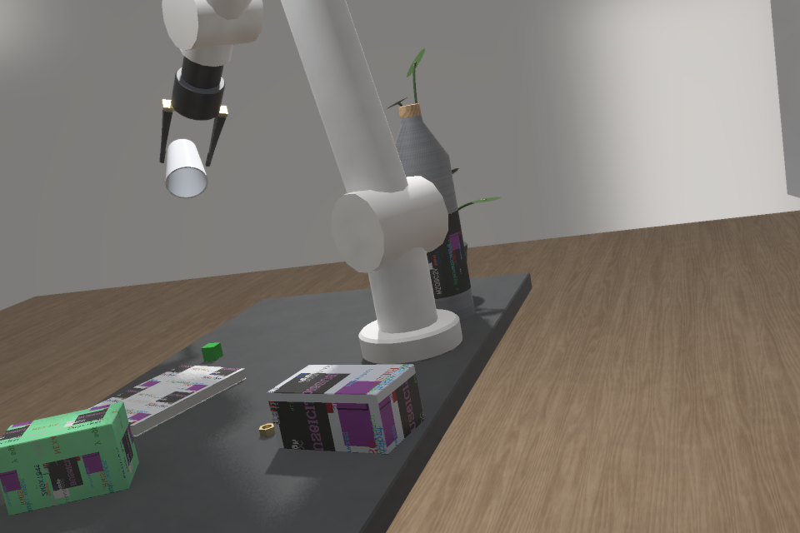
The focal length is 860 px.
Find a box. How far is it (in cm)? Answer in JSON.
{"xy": [347, 408], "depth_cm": 83.6}
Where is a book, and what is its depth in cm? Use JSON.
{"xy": [173, 394], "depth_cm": 108.9}
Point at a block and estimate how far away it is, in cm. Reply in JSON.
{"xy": [212, 351], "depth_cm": 125.9}
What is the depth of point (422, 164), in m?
1.181
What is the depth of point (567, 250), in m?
5.153
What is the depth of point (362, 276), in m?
5.483
